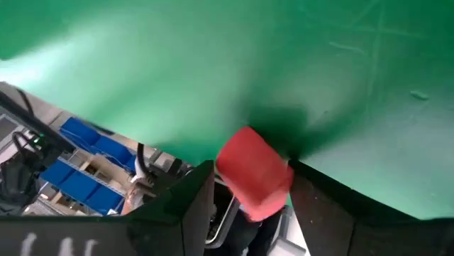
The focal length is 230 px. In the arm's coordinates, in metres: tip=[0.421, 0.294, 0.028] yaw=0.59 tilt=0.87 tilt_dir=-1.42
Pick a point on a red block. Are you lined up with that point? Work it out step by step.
Red block: pixel (254, 173)
Spot straight below the gripper: (250, 168)
Error right in the picture ≈ 0.002 m
Error up in the picture ≈ 0.011 m (measured in the arm's xy plane; from this camera angle, the point appears below the landing spot)
Picture right, in the arm's axes = (cos(yaw), sin(yaw)) = (cos(0.59), sin(0.59)) = (0.831, 0.556)
Picture up, in the arm's axes = (-sin(yaw), cos(yaw)) = (-0.556, 0.831)
Move = error right × picture right + error up × picture up = 0.002 × (0.831, 0.556) + 0.011 × (-0.556, 0.831) = (-0.004, 0.010) m
Goal = tip + move = (0.421, 0.294) + (-0.004, 0.010) = (0.417, 0.304) m
Length of the move = √((-0.004)² + 0.010²) = 0.011 m
Lined up (within 0.02 m)? 0.011 < 0.02, so yes
